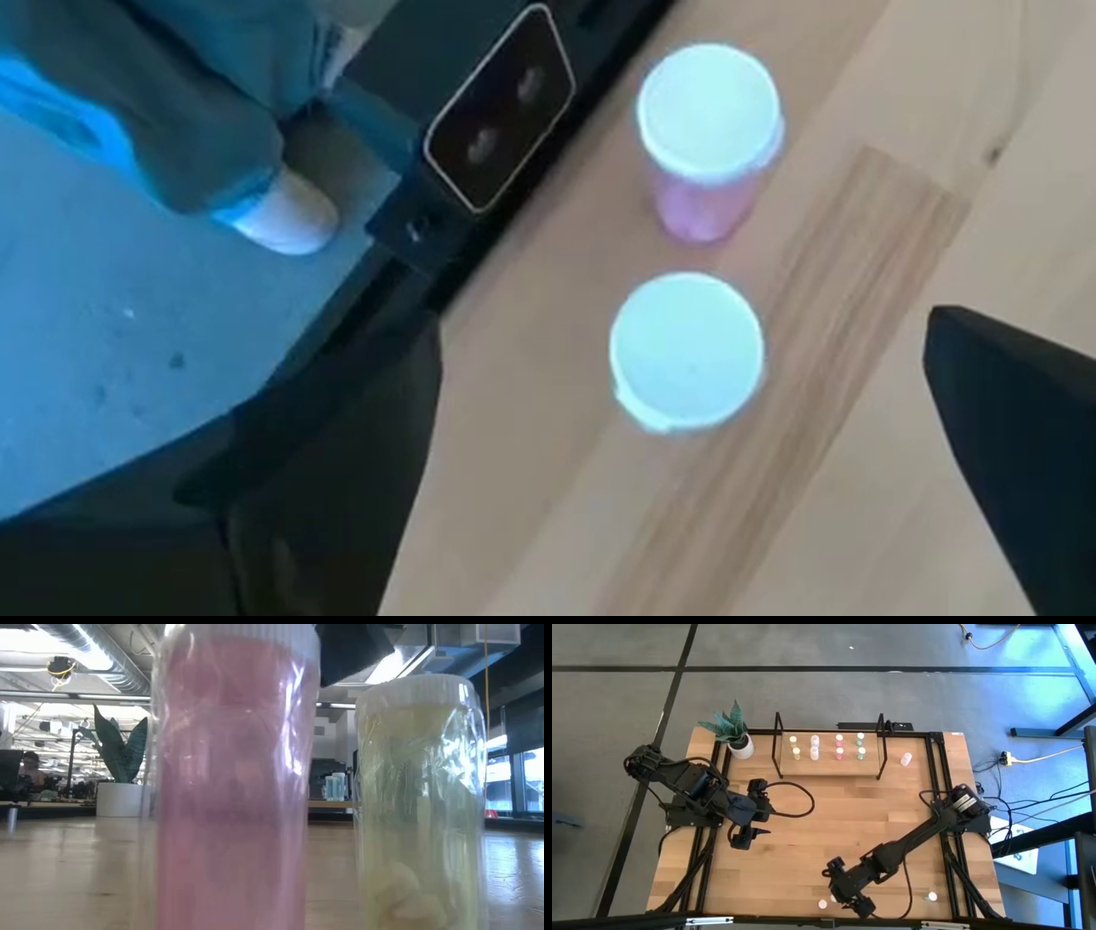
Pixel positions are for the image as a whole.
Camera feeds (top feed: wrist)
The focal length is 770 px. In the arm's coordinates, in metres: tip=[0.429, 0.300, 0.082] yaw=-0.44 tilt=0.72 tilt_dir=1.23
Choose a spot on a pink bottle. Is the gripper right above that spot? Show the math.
Pink bottle: pixel (704, 142)
Going straight down, the gripper lands at: (700, 367)
Error right in the image ≈ 0.002 m
Error up in the image ≈ 0.042 m
Image right, in the arm's axes = (cos(yaw), sin(yaw)) = (cos(-0.44), sin(-0.44)) = (0.905, -0.426)
Image up, in the arm's axes = (-sin(yaw), cos(yaw)) = (0.426, 0.905)
Move = error right × image right + error up × image up = 0.002 × (0.905, -0.426) + 0.042 × (0.426, 0.905) = (0.020, 0.037) m
Goal = tip + move = (0.429, 0.300) + (0.020, 0.037) = (0.449, 0.337) m
Distance to move = √(0.020² + 0.037²) = 0.042 m
Lined up (within 0.02 m)? 0.042 ≥ 0.02, so no
